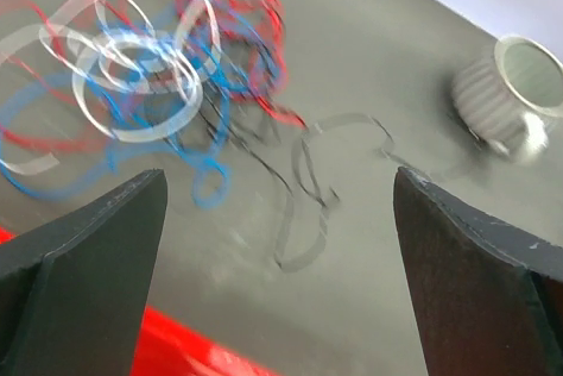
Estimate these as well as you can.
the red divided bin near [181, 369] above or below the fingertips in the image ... below
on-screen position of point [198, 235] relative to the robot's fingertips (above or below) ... below
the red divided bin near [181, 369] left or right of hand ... left
